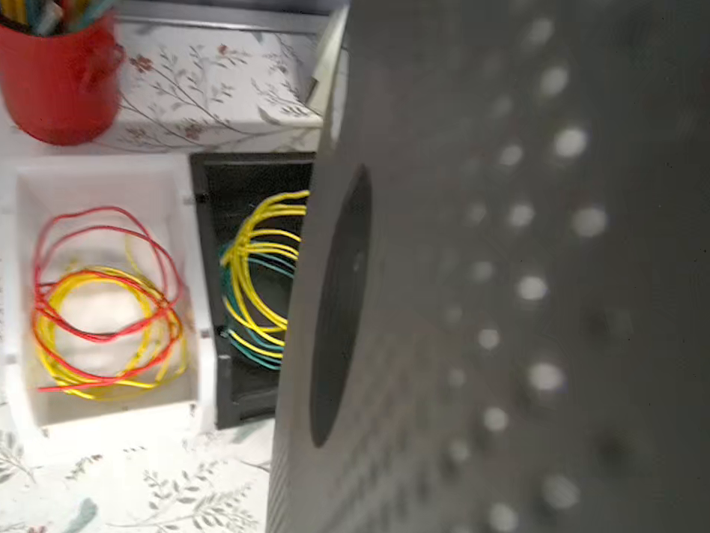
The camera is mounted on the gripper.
**What distance separates the surface at [29, 412] from the camera (metres)? Digits only.**
0.275

**In this picture, how far from the camera is the surface at [145, 531] (metres)? Digits only.**
0.327

**Camera-to-surface at [264, 394] range (metres)? Digits only.**
0.348

